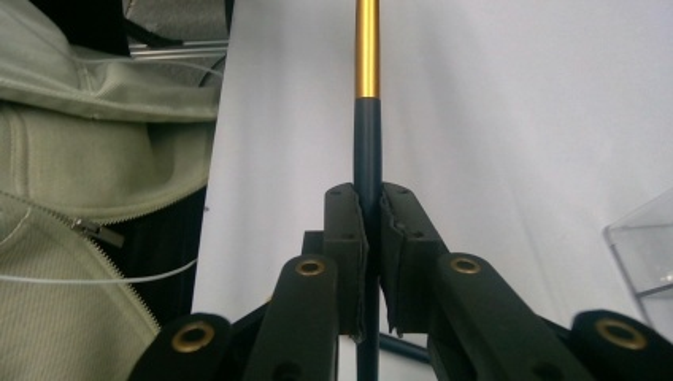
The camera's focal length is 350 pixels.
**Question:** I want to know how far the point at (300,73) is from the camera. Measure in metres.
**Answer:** 0.283 metres

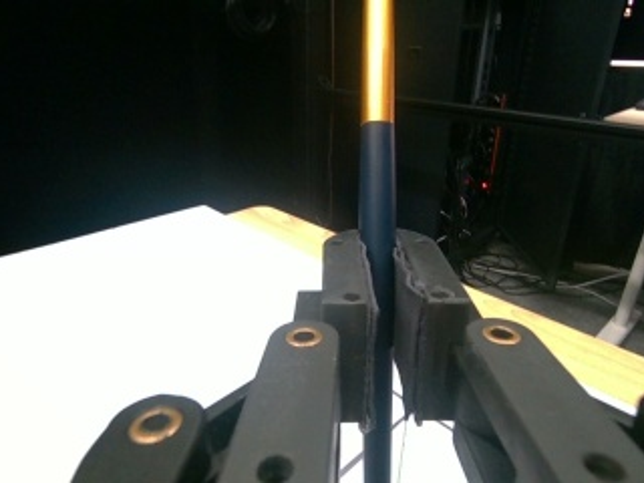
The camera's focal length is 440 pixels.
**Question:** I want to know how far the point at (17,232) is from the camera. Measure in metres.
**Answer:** 0.986 metres

